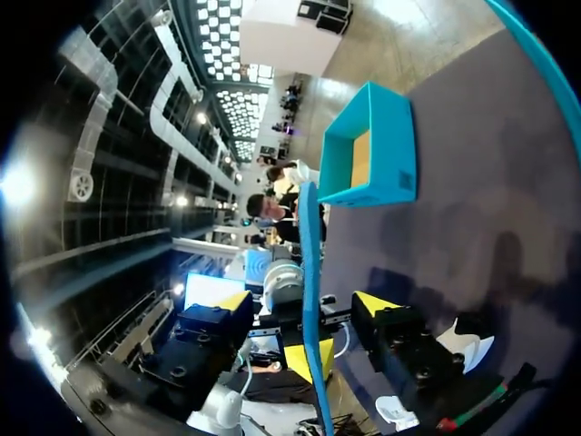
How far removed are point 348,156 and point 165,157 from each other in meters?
6.78

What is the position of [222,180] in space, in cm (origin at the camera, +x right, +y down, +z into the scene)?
(-346.1, -185.0, 756.1)

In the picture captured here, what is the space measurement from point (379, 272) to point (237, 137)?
8.48 m

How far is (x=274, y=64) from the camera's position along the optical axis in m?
4.31

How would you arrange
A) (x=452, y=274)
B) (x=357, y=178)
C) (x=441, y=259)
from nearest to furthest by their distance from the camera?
(x=452, y=274) → (x=441, y=259) → (x=357, y=178)

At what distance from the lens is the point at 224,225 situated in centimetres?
745.9

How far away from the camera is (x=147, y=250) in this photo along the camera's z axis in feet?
15.64

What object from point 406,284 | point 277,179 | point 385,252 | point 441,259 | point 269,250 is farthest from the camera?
point 269,250

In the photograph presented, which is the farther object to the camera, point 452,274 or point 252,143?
point 252,143

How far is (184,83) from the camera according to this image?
4.33 meters

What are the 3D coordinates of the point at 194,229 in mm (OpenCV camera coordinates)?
(-4604, 254, 7170)

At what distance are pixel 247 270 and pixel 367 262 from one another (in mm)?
2952

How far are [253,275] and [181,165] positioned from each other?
5.61 m

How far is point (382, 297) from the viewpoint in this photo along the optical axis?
46.8 centimetres

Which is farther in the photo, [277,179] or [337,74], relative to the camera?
[337,74]

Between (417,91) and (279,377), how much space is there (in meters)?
3.21

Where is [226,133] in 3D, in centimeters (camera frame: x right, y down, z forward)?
(-337.0, -395.5, 722.7)

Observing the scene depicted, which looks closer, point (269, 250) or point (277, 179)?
point (277, 179)

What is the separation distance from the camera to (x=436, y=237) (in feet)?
1.07

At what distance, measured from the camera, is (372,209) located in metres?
0.58

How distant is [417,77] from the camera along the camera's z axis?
1.16 meters

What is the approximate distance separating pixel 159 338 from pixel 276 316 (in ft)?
24.01

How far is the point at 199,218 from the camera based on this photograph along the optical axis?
7250 millimetres
